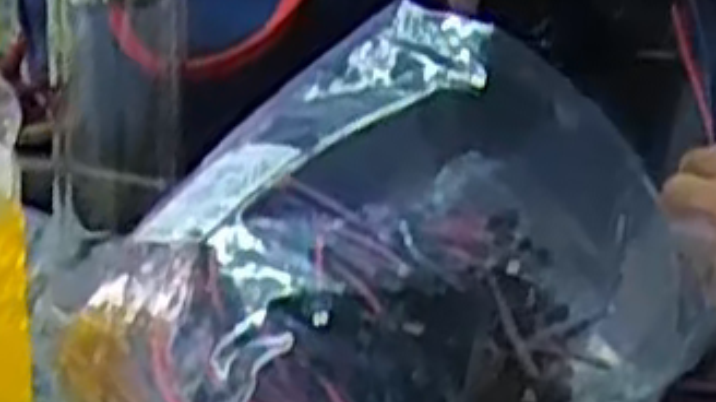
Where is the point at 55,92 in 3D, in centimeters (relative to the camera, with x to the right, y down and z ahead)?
(-15.3, -5.5, 73.8)

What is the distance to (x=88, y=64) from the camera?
730 mm

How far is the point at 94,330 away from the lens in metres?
0.541

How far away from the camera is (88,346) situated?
1.780ft

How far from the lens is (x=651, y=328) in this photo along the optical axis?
652 mm

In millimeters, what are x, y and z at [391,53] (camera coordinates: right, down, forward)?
(15, -63, 631)

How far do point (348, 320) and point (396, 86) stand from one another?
14.3 cm

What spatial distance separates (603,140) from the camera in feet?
1.963

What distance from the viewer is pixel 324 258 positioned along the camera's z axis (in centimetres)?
53.1

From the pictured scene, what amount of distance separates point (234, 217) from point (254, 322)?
0.190 ft

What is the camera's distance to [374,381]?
1.666ft

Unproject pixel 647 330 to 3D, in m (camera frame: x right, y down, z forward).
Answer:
(0.129, 0.058, 0.653)

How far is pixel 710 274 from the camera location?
63.3 cm

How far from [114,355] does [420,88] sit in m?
0.180

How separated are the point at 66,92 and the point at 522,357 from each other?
30.7 cm

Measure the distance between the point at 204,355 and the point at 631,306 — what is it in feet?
0.750

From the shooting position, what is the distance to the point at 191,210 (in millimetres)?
566

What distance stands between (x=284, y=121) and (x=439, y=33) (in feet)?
0.272
